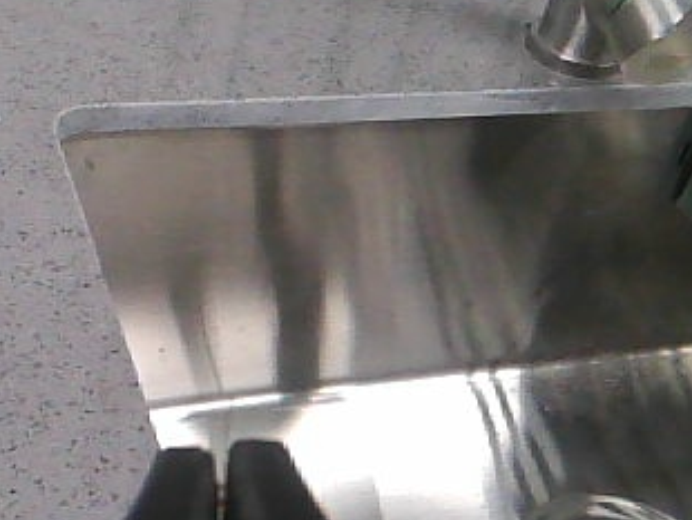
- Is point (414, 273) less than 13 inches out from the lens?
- No
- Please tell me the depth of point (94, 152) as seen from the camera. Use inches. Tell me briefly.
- 19.7 inches or so.
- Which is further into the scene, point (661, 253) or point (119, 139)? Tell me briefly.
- The farther one is point (661, 253).
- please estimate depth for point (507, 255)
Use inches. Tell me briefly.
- Somewhere near 26.0 inches.
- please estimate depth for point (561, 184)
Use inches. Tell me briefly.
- Somewhere near 25.2 inches.
